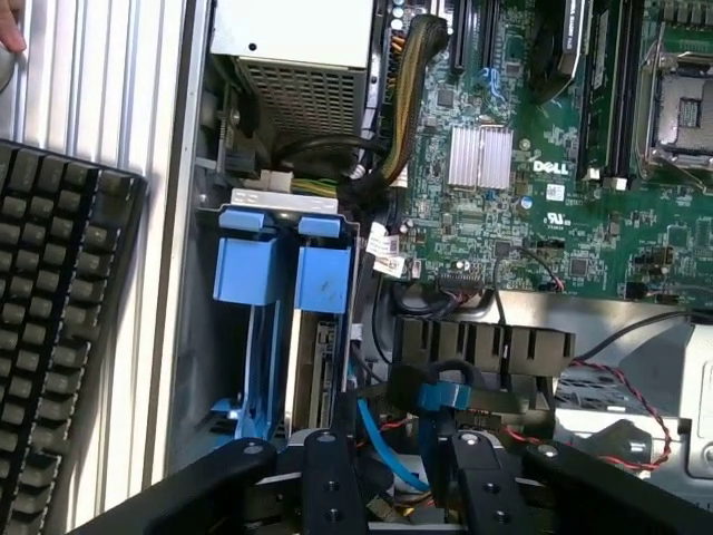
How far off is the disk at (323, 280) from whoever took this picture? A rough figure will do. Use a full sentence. From the lens, the disk at (323, 280) is about 18 centimetres away.
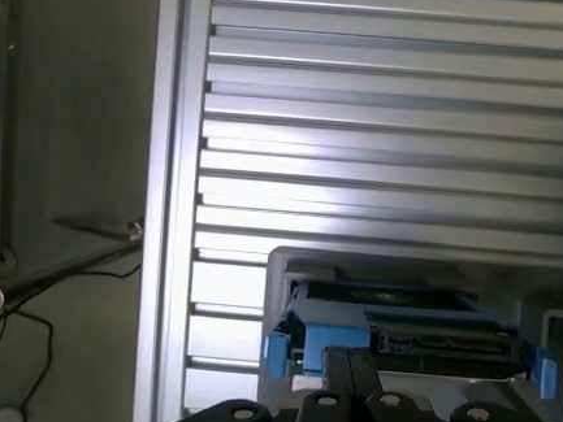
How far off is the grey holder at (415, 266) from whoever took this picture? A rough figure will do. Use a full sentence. From the lens, the grey holder at (415, 266) is about 36 centimetres away.
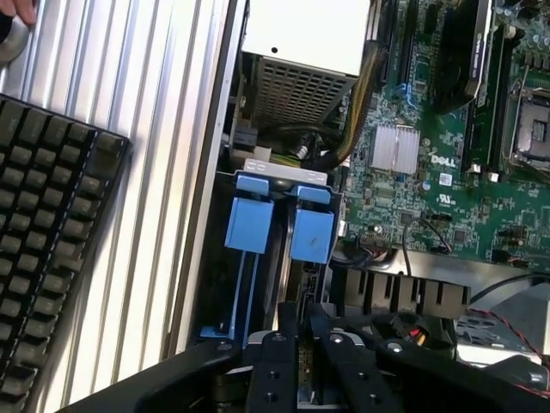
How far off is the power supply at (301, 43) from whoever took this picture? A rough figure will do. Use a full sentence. From the lens, the power supply at (301, 43) is about 17 centimetres away.
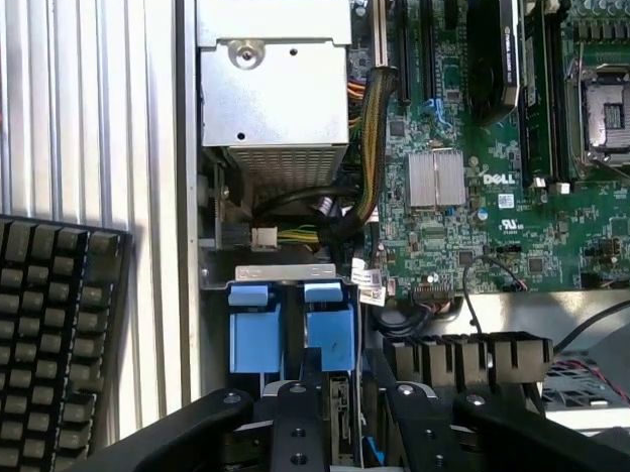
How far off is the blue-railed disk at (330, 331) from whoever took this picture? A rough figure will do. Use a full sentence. From the lens, the blue-railed disk at (330, 331) is about 18 centimetres away.
